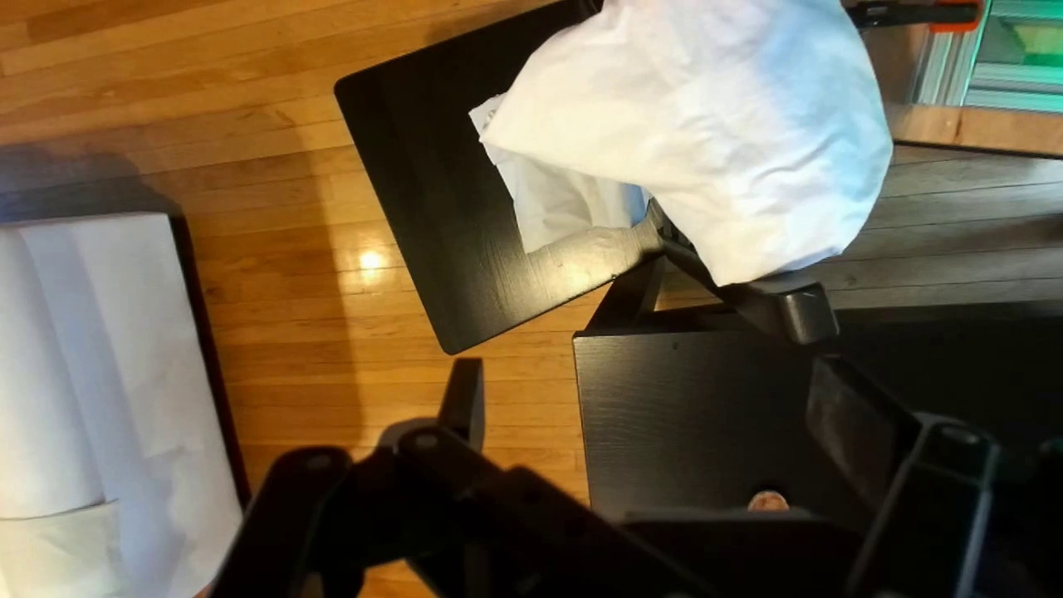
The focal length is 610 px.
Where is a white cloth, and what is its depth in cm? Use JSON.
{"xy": [706, 124], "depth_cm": 37.8}
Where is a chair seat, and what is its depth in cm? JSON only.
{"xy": [490, 283], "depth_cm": 102.6}
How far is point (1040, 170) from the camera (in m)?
1.210
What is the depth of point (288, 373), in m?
1.766
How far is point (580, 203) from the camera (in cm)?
90.6
